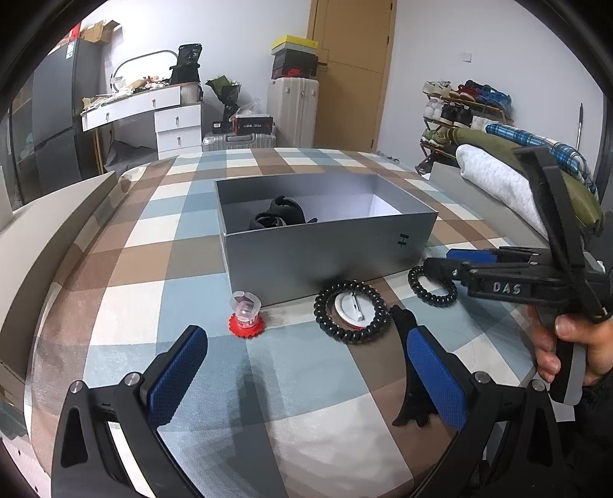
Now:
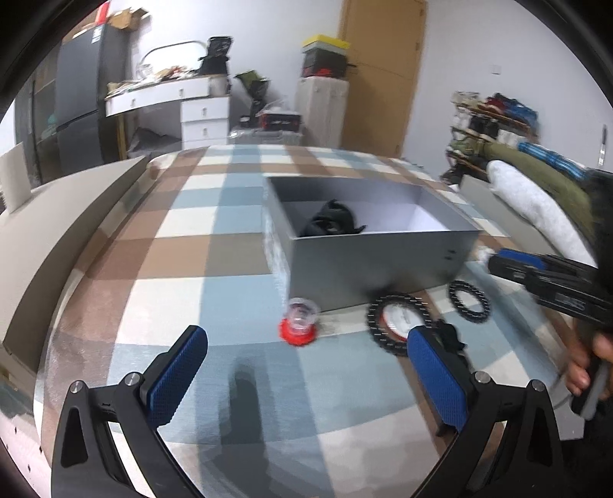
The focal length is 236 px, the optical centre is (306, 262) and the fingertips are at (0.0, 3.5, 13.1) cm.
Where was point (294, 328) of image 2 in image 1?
[240, 321]
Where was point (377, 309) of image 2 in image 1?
[327, 299]
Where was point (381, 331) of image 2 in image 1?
[330, 320]
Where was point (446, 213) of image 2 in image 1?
[401, 198]
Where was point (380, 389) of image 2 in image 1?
[330, 377]
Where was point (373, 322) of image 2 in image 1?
[321, 312]
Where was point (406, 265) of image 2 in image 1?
[356, 252]
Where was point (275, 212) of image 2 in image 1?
[220, 213]
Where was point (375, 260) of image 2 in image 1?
[317, 249]
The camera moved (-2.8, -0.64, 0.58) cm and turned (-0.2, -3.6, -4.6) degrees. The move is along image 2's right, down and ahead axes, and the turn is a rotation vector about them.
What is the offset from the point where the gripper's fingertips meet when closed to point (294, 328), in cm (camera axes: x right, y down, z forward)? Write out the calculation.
Same point in image 1: (240, 321)
Lens distortion: small
Corrected for the turn = (240, 321) rotated by (0.2, 3.6, 4.6) degrees = (251, 314)
Parallax in x = 251 − 294 = -43 px
Pixels from centre = 251 − 306 = -55 px
Depth = (focal length × move right − pixels from centre × move ahead) / parallax = (236 × (-2.8) − (-55) × 0.58) / (-43) = (-660.8 − (-31.9)) / (-43) = -628.9 / (-43) = 14.6 cm
Right of the camera = (x − centre x) × depth / focal length = (294 − 306) × 14.6 / 236 = -0.7 cm
Down from the camera = (y − centre y) × depth / focal length = (328 − 262) × 14.6 / 236 = 4.1 cm
From the fingertips = (right, down, depth) − fingertips = (-0.7, 4.1, 14.6) − (0.0, 3.5, 13.1) = (-0.7, 0.6, 1.5) cm
Would the fingertips close on that exact spot? maybe
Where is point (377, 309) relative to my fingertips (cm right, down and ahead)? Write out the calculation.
Same point in image 1: (327, 299)
Lens distortion: too large to triangulate
Estimated depth ≈ 16.5 cm
Right of the camera ≈ 5.2 cm
Down from the camera ≈ 3.5 cm
From the fingertips = (right, down, depth) − fingertips = (5.2, 3.5, 16.5) − (0.0, 3.5, 13.1) = (5.2, 0.0, 3.4) cm
Would the fingertips close on that exact spot? no
